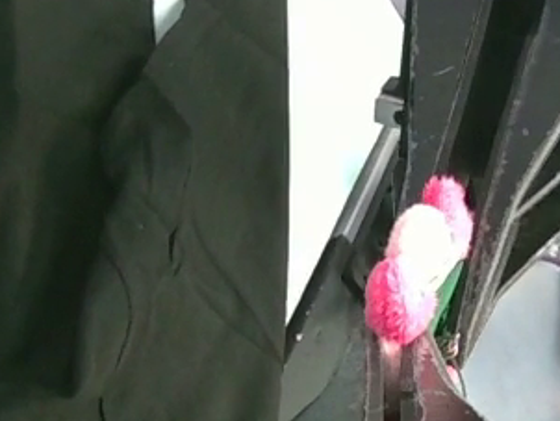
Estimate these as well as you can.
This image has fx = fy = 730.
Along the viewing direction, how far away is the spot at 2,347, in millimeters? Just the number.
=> 295
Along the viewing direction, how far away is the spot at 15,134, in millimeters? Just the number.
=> 328
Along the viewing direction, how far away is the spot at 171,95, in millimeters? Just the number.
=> 392
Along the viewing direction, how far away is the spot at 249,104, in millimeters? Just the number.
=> 465
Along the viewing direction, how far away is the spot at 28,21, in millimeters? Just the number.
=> 354
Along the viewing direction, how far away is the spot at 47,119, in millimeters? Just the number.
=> 344
